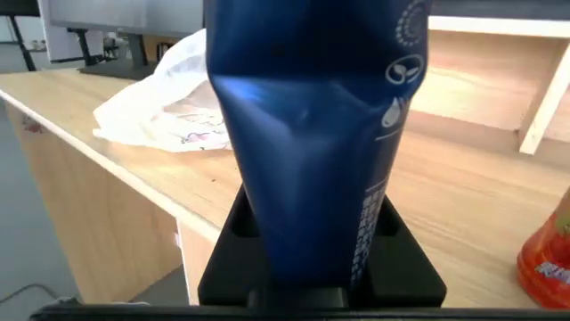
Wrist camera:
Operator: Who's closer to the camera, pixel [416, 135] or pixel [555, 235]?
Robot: pixel [555, 235]
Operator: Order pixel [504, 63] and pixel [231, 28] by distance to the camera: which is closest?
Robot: pixel [231, 28]
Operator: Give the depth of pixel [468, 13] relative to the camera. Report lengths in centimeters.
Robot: 43.9
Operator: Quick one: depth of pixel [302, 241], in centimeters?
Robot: 6.1
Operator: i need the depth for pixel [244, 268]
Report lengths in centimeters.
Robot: 7.2
